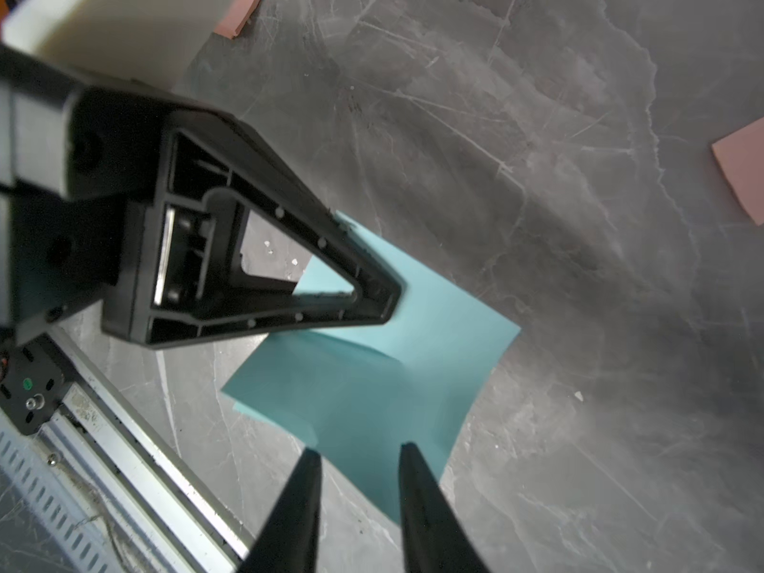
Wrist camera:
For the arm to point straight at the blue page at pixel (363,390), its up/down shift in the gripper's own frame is 0.004 m up.
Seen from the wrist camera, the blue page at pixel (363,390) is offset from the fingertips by 0.004 m to the right.
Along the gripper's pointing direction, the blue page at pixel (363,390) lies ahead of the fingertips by 0.023 m.
